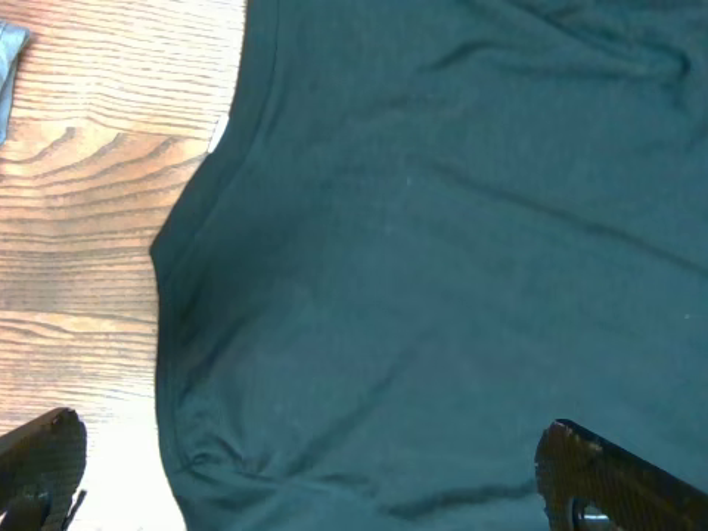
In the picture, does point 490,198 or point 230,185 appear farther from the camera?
point 490,198

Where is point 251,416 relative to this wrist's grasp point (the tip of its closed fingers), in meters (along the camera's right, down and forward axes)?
(-0.067, 0.077, 0.252)

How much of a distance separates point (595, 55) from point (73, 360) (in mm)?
426

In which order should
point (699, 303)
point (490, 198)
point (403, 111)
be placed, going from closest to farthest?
point (403, 111) < point (490, 198) < point (699, 303)

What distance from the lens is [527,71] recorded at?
1.137ft

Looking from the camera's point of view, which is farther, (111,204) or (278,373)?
(278,373)

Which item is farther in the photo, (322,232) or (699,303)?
(699,303)

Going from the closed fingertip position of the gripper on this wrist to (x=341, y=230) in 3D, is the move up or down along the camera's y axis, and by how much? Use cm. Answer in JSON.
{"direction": "up", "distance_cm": 5.8}

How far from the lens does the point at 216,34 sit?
29.6 cm

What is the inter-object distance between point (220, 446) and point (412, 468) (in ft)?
0.500

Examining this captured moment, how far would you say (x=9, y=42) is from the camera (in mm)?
240

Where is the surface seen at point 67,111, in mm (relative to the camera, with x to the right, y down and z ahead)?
(-179, -96, 284)

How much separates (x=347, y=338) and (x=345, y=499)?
0.434ft

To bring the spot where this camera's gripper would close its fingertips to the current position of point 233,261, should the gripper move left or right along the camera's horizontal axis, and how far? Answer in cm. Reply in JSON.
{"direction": "left", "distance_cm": 7.4}

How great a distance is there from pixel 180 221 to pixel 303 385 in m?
0.147

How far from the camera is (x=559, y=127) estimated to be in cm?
36.1

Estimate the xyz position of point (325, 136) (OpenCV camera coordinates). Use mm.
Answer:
(-20, -87, 323)

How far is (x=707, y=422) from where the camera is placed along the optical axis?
0.445 metres

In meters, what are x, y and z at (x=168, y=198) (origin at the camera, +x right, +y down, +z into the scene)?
(-0.123, -0.044, 0.307)

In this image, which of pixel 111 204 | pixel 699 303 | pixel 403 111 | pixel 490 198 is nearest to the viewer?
pixel 111 204

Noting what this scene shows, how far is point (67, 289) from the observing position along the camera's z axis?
30.3cm

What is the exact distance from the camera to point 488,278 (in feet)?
1.216

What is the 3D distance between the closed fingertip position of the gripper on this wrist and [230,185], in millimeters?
248

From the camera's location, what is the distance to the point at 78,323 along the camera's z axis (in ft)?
1.012

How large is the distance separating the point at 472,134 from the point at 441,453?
247 mm

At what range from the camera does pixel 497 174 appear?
14.03 inches

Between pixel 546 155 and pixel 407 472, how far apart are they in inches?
10.45
